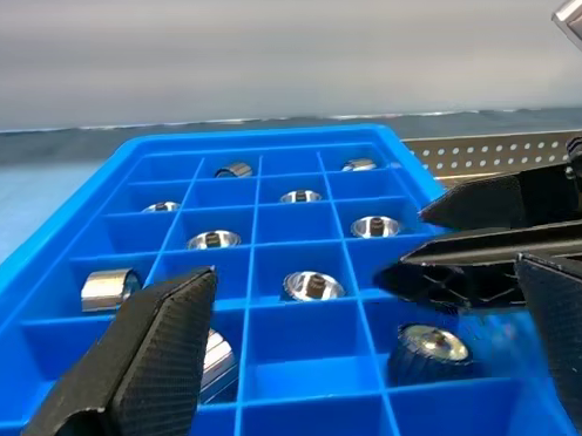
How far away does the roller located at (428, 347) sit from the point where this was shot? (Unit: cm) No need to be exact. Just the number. 18
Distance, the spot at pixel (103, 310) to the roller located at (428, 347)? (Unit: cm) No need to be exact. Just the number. 15
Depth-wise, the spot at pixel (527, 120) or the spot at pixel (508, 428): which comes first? spot at pixel (508, 428)
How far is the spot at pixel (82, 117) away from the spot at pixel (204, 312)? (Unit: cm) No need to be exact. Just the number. 61
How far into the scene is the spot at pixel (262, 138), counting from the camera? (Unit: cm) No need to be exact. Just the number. 39
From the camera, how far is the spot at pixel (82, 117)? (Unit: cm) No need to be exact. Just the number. 63
